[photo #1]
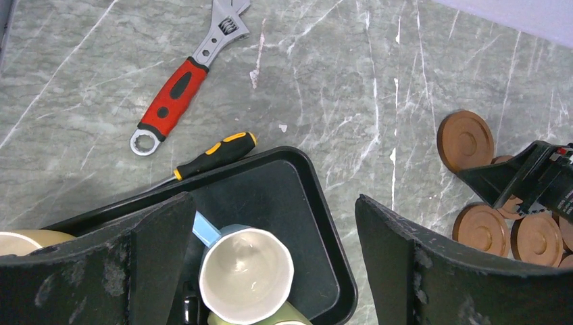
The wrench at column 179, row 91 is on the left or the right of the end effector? left
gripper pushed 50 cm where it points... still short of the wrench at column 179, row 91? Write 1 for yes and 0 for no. 0
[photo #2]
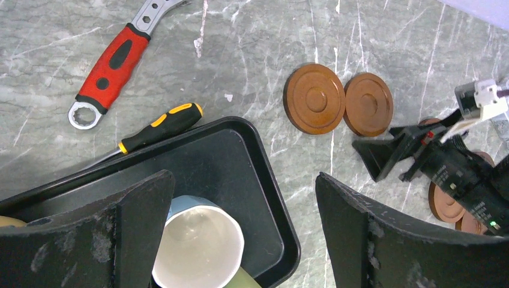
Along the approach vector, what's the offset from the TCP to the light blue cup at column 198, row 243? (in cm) 2.1 cm
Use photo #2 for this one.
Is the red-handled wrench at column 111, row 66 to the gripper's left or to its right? left
